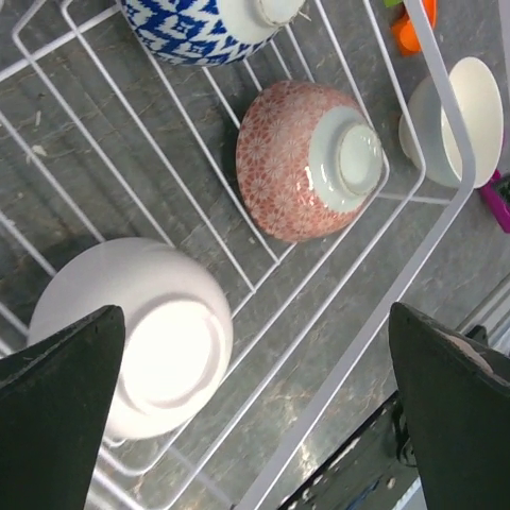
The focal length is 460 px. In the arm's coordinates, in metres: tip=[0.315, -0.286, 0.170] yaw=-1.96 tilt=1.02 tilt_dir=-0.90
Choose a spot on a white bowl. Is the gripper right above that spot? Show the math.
White bowl: pixel (142, 335)
Going straight down, the gripper lands at: (141, 290)
Error right in the picture ≈ -0.002 m
Error up in the picture ≈ -0.020 m
Picture right, in the arm's axes = (cos(yaw), sin(yaw)) = (cos(-1.96), sin(-1.96)) = (-0.379, -0.925)
Picture up, in the arm's axes = (-sin(yaw), cos(yaw)) = (0.925, -0.379)
Move = error right × picture right + error up × picture up = -0.002 × (-0.379, -0.925) + (-0.020) × (0.925, -0.379) = (-0.018, 0.009) m
New position = tip + move = (0.315, -0.286) + (-0.018, 0.009) = (0.297, -0.277) m
Distance to move = √((-0.018)² + 0.009²) = 0.02012 m
Lined up (within 0.02 m)? 0.02012 ≥ 0.02, so no
